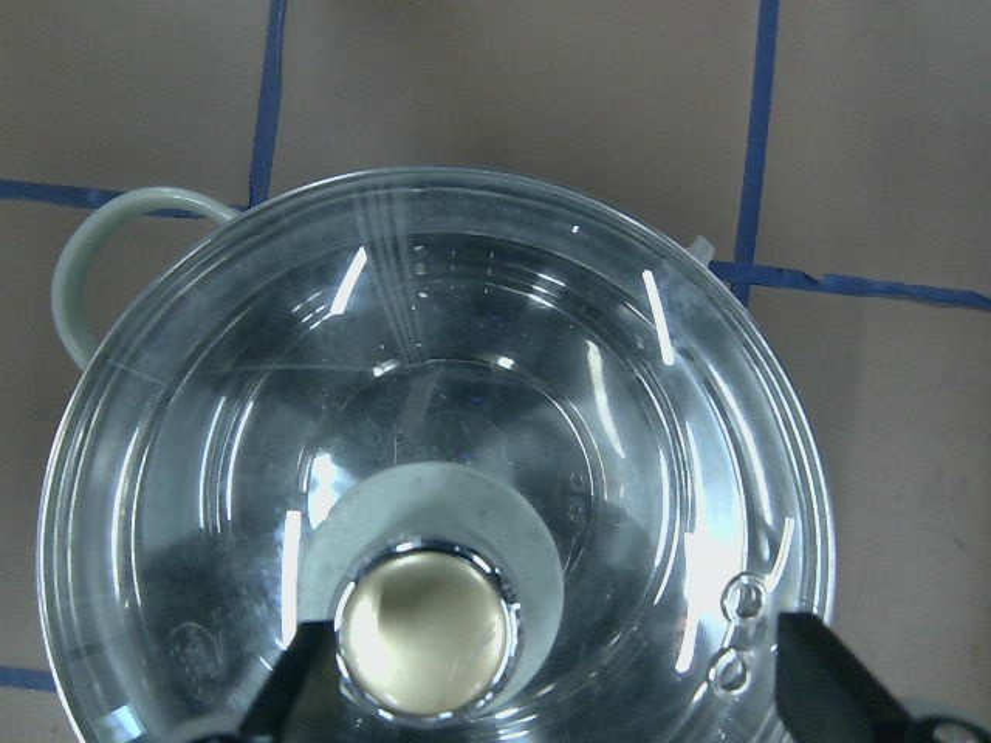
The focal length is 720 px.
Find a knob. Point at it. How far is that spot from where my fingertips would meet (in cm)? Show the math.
Where the fingertips would meet: at (551, 630), depth ≈ 16.0 cm
Knob: at (426, 626), depth ≈ 16.1 cm
Forward = object depth − fingertip depth = 16.1 − 16.0 = 0.1 cm
Right of the fingertips ≈ -2.8 cm
Down from the fingertips ≈ -0.1 cm
Straight-line distance = √(forward² + right² + down²) = √(0.1² + (-2.8)² + (-0.1)²) = 2.8 cm
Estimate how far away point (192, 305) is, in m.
0.221
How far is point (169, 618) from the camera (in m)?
0.235
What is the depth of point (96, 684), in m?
0.215
